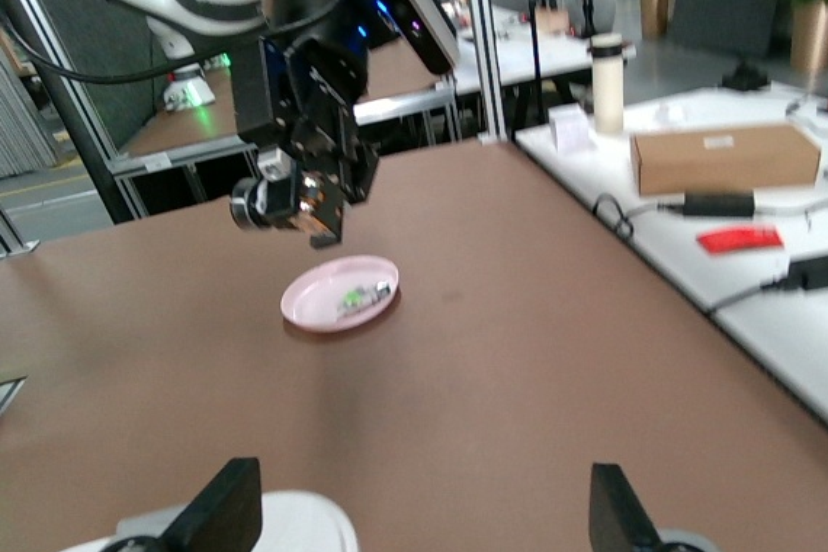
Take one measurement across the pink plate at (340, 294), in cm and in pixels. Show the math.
Real span ≈ 18.1 cm
Edges: (282, 312), (398, 277)
Span in the image = √((398 - 282)² + (312 - 277)²) = 121 px
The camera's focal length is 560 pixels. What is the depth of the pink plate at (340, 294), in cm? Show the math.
Distance from the camera = focal length × real span / span in the image = 560 × 18.1 / 121 = 83.8 cm
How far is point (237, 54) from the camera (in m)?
0.392
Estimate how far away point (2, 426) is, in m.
0.736
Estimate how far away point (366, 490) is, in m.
0.562
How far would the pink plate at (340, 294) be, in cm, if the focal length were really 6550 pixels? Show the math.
Distance from the camera = focal length × real span / span in the image = 6550 × 18.1 / 121 = 979.8 cm
